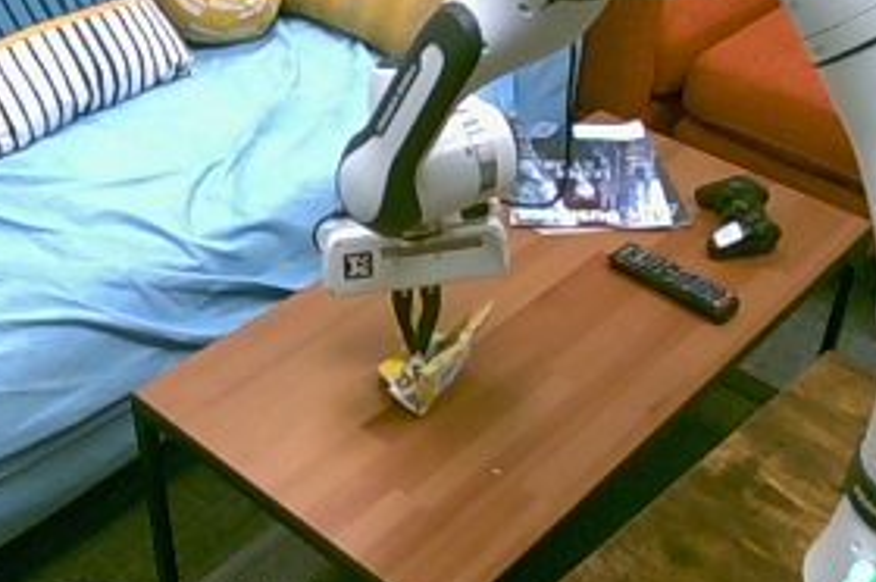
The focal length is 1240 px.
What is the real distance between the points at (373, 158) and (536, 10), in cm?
20.9
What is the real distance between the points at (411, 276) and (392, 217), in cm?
21.4
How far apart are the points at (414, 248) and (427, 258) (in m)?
0.02
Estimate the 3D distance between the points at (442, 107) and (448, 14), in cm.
7.8
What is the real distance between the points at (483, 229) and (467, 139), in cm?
17.7
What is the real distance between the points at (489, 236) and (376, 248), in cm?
11.9
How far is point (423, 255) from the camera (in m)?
1.31
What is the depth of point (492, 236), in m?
1.30
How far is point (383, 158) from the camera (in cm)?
109.6
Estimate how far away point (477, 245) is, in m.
1.31
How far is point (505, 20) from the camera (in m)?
0.99
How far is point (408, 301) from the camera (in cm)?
133.8
